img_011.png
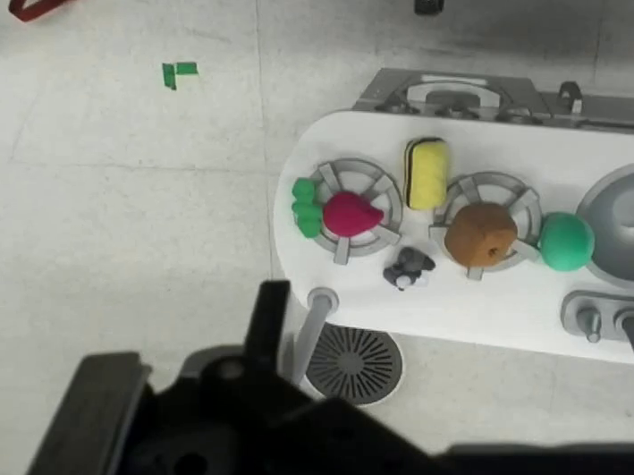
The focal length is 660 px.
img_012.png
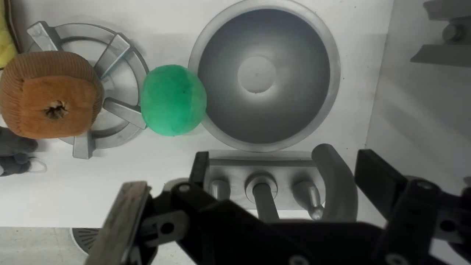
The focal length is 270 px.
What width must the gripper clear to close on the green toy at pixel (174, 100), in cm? 6.5 cm
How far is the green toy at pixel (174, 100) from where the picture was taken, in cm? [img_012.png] 25.2 cm
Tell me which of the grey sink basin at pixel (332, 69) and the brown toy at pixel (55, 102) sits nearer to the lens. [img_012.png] the brown toy
